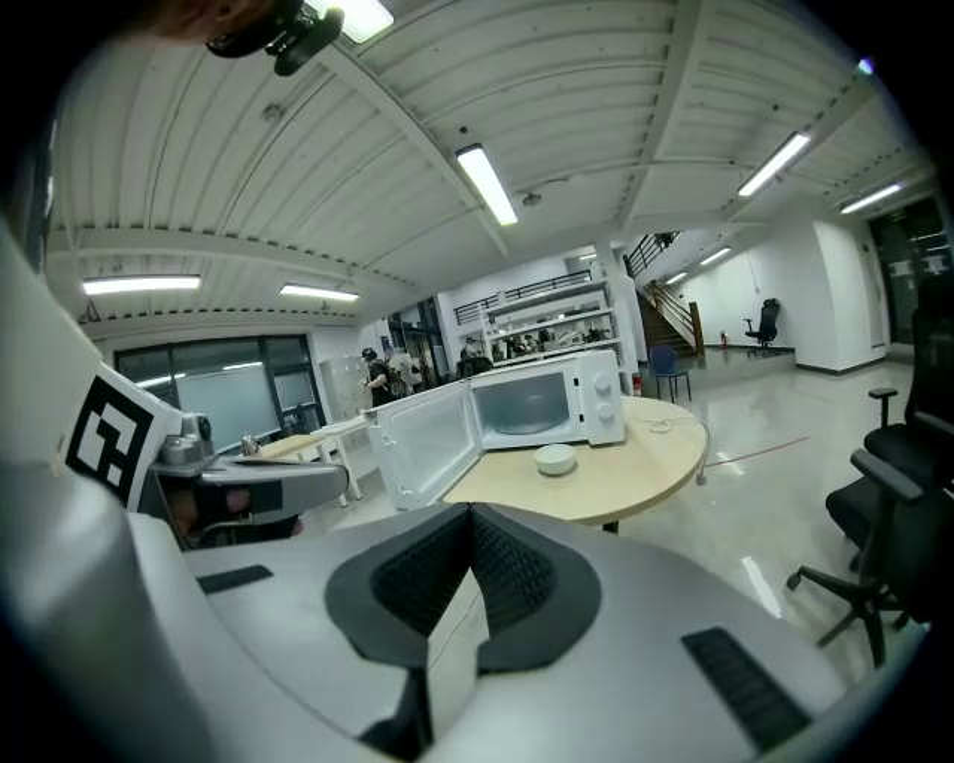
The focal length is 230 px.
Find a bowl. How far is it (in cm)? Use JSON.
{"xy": [558, 462], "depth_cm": 48.5}
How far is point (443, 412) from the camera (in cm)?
59.5
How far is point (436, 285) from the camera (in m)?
4.04
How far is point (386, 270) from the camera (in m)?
3.25
